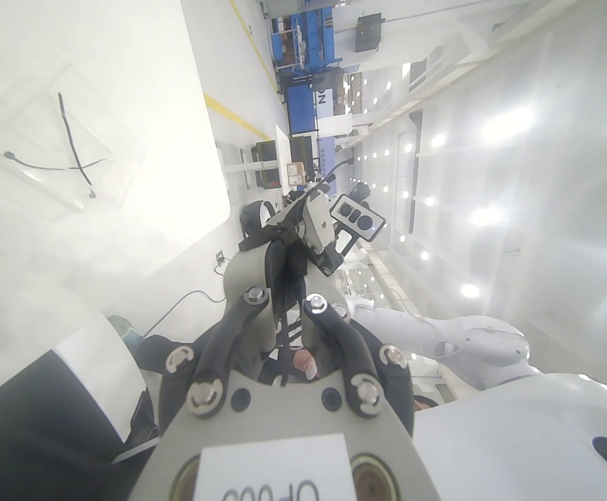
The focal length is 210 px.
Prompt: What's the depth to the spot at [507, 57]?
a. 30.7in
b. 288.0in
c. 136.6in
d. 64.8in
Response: c

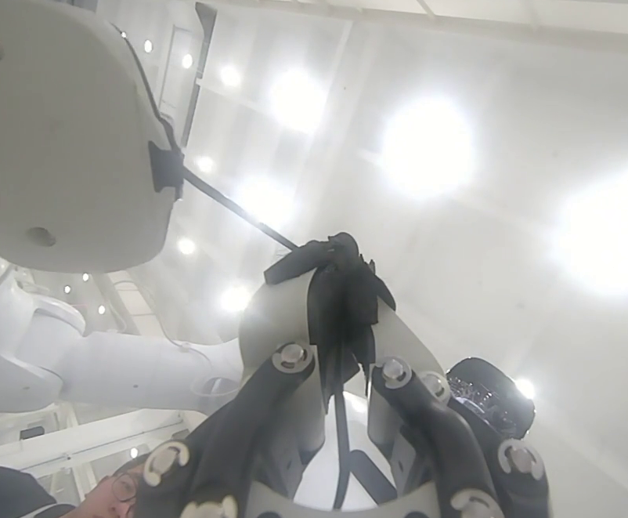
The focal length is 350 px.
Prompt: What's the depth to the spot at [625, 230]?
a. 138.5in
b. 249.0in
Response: a

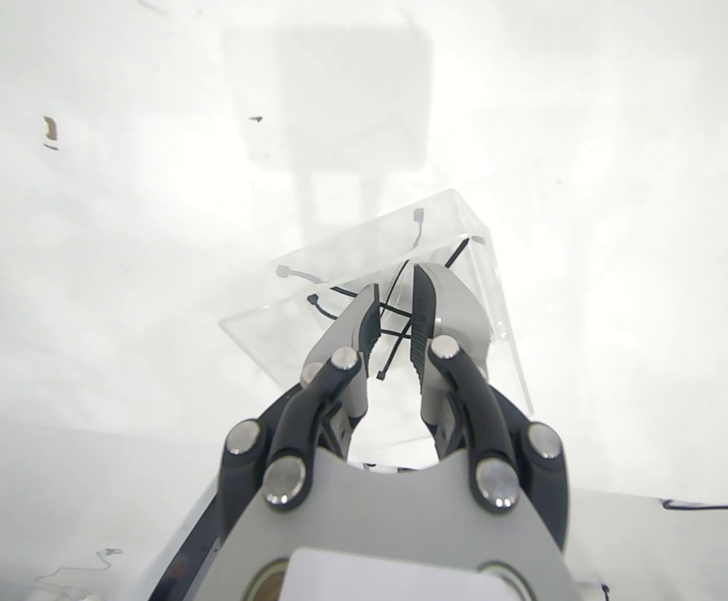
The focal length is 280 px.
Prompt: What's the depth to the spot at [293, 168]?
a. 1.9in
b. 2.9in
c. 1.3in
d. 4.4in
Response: d

